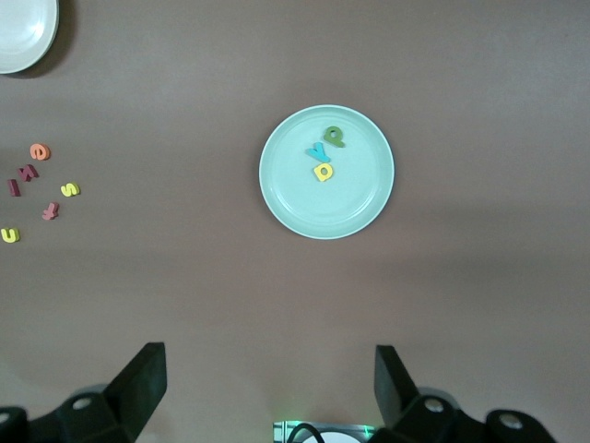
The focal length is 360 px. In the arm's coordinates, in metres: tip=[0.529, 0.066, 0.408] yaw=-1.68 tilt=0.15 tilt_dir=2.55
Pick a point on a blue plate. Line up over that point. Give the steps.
Blue plate: at (323, 198)
Spot straight below the gripper: (305, 197)
Error right in the image ~ 0.028 m
Error up in the image ~ -0.003 m
Image right, in the arm's axes = (cos(yaw), sin(yaw)) = (cos(-1.68), sin(-1.68)) = (-0.109, -0.994)
Image up, in the arm's axes = (-sin(yaw), cos(yaw)) = (0.994, -0.109)
Move = error right * image right + error up * image up = 0.028 * (-0.109, -0.994) + (-0.003) * (0.994, -0.109) = (-0.006, -0.028) m
New position = tip + move = (0.529, 0.066) + (-0.006, -0.028) = (0.523, 0.038) m
Length of the move = sqrt((-0.006)**2 + (-0.028)**2) = 0.029 m
Already lined up (within 0.02 m)? 0.029 >= 0.02, so no
